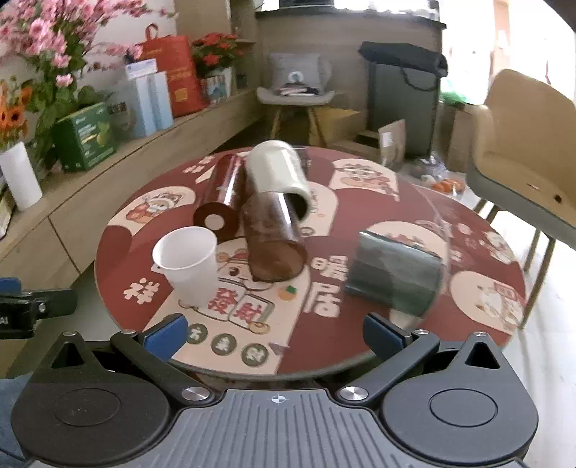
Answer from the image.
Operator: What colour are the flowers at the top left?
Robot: The flowers at the top left are pink.
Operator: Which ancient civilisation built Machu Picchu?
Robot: The Inca
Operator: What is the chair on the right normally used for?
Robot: Sitting on
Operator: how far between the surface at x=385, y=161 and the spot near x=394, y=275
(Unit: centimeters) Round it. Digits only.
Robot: 123
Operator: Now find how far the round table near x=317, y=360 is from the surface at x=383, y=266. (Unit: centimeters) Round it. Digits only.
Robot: 11
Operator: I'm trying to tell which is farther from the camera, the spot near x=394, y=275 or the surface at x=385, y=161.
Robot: surface at x=385, y=161
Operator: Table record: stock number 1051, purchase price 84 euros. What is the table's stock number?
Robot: 1051
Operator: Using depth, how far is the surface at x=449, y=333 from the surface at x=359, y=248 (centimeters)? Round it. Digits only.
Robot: 19
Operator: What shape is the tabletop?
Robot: The tabletop is round.
